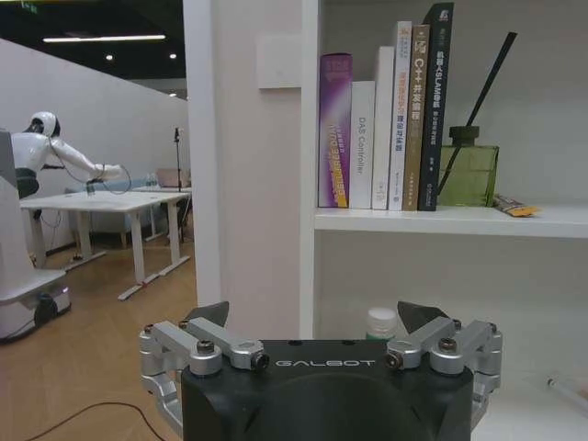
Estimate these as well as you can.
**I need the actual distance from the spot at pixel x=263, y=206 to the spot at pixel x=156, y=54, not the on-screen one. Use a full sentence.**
The vector from the spot at pixel x=263, y=206 to the spot at pixel x=156, y=54 has a length of 561.1 centimetres.

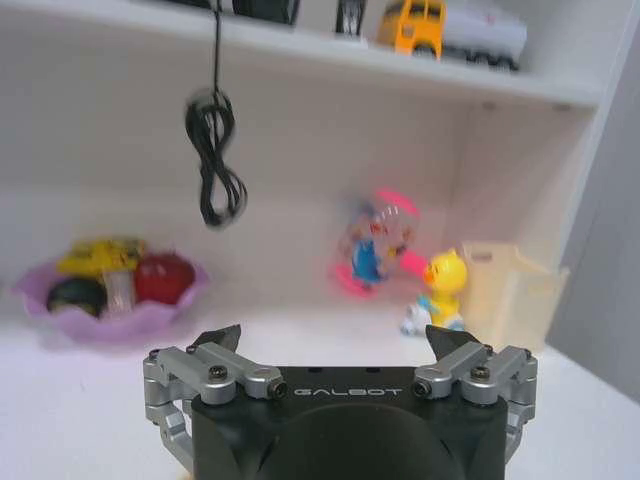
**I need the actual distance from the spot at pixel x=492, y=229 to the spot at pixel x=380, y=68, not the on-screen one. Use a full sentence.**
The vector from the spot at pixel x=492, y=229 to the spot at pixel x=380, y=68 has a length of 38.2 centimetres.

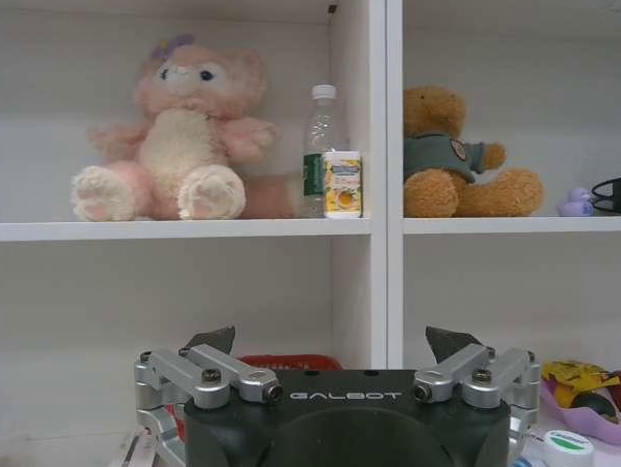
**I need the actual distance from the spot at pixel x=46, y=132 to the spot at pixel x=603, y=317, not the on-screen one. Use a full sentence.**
The vector from the spot at pixel x=46, y=132 to the spot at pixel x=603, y=317 has a length of 103.7 centimetres.

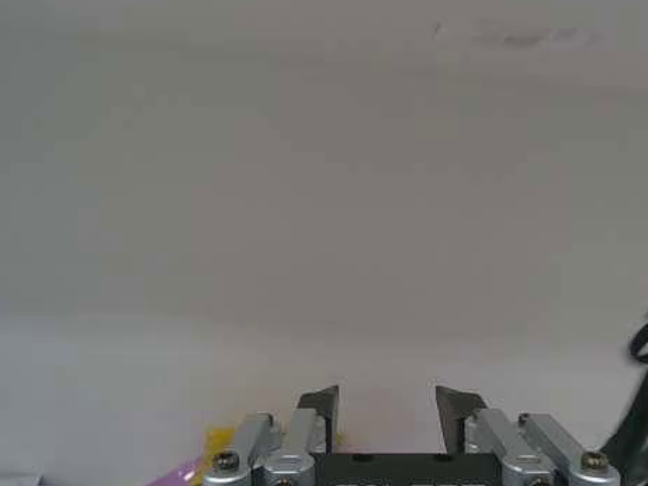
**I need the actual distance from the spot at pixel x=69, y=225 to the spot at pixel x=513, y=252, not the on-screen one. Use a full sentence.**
The vector from the spot at pixel x=69, y=225 to the spot at pixel x=513, y=252 has a length of 35.9 centimetres.

